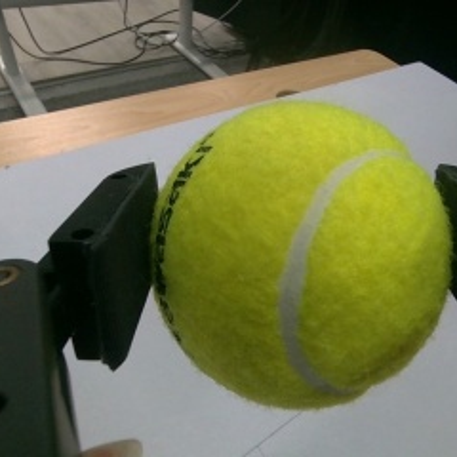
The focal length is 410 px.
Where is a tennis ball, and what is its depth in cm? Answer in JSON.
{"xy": [299, 237], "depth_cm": 6.0}
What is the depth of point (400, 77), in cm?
60.5
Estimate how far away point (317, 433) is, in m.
0.240
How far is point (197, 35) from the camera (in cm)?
215.9
